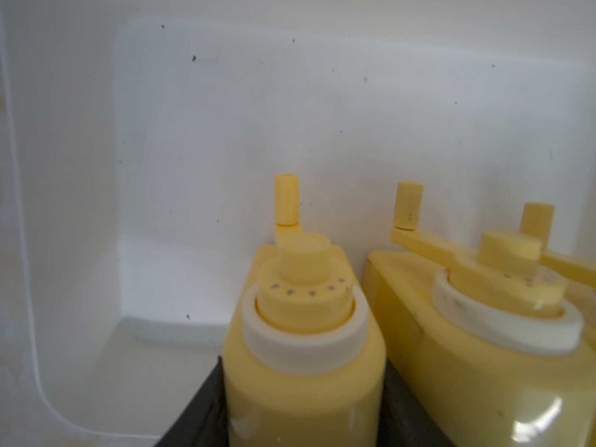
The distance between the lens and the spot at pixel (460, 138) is 4.9 inches.
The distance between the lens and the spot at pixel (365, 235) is 5.4 inches.
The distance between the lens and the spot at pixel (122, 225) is 5.5 inches.
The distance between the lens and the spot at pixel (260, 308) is 2.8 inches.
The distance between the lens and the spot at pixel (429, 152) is 5.0 inches.
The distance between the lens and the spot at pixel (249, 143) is 5.1 inches.
